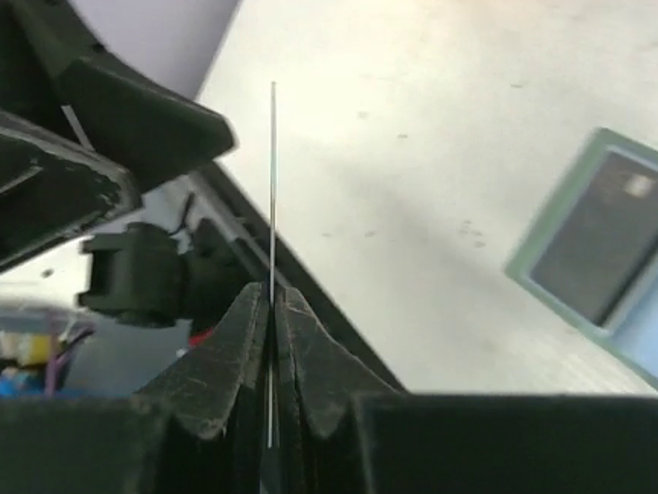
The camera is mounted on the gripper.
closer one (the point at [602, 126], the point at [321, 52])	point at [602, 126]
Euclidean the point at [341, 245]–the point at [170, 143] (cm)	28.9
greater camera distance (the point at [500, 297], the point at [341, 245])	point at [341, 245]
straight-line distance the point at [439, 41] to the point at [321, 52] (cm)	14.2
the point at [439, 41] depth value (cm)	45.8
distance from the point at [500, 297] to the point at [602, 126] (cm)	11.8
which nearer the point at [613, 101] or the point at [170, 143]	point at [170, 143]
